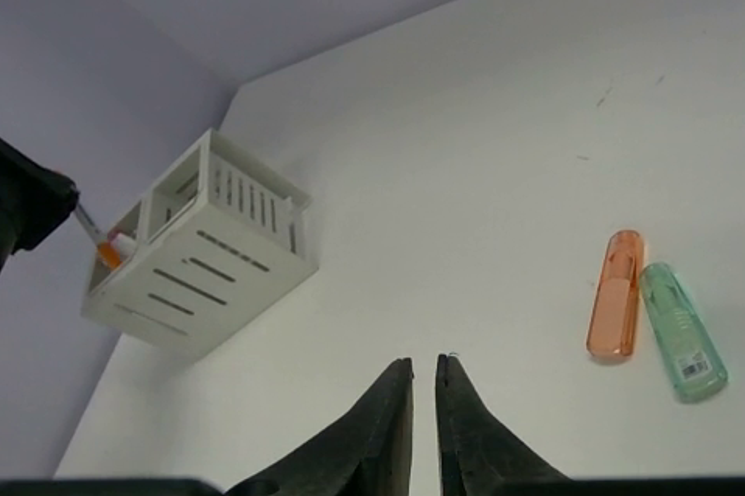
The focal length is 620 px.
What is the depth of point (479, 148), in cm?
52.7
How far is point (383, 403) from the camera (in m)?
0.110
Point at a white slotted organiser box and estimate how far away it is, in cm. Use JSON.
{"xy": [202, 246], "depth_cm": 54.5}
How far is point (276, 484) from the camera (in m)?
0.075
